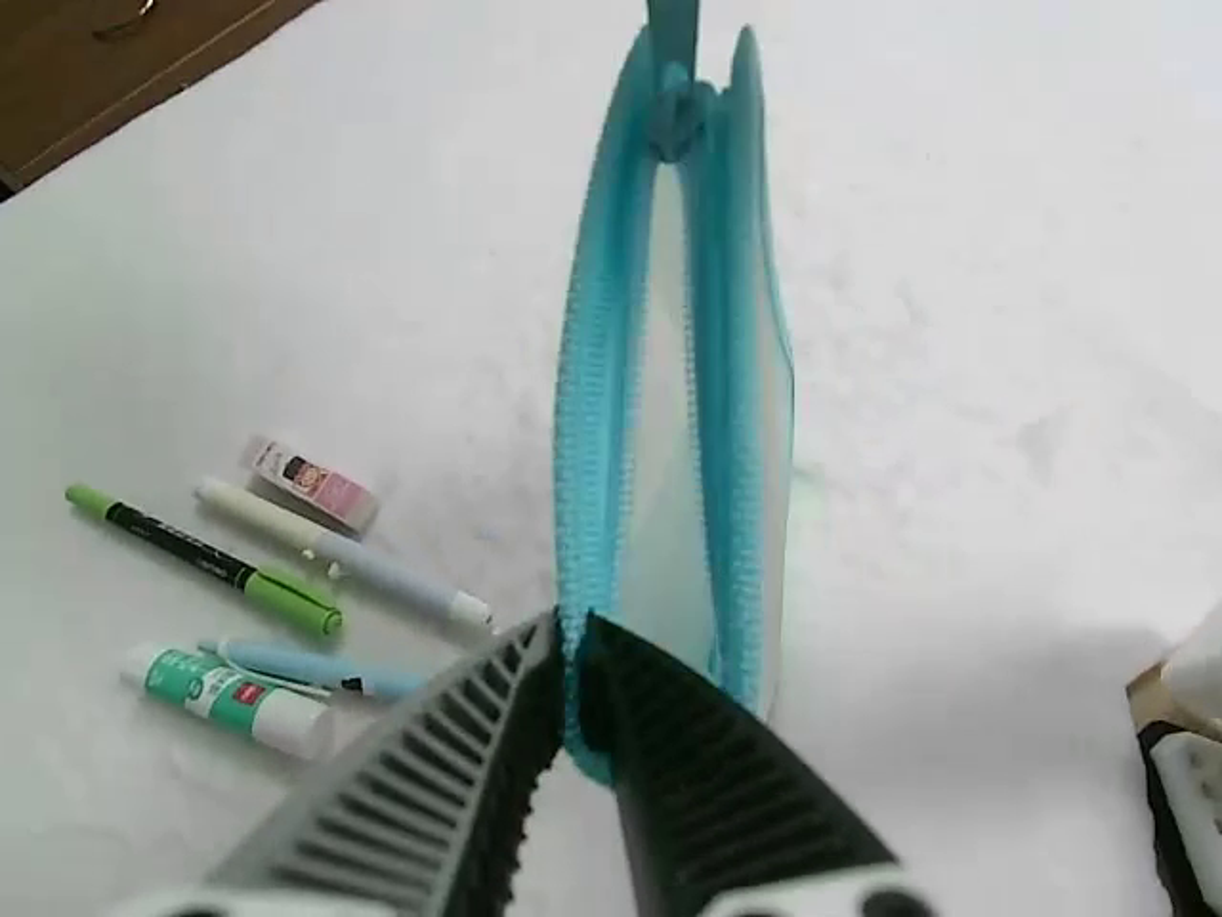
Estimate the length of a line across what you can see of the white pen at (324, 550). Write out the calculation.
Actual size ≈ 12.9 cm
Edge pixels: (195, 490), (491, 627)
Size in pixels = √((491 − 195)² + (627 − 490)²) = 326 px
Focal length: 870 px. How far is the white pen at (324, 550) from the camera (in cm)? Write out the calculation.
Distance from the camera = focal length × actual size / size in pixels = 870 × 12.9 / 326 = 34.4 cm
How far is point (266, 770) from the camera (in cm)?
30.7
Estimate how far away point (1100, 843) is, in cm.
27.9
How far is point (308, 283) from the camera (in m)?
0.357
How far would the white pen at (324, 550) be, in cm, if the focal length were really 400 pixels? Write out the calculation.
Distance from the camera = focal length × actual size / size in pixels = 400 × 12.9 / 326 = 15.8 cm
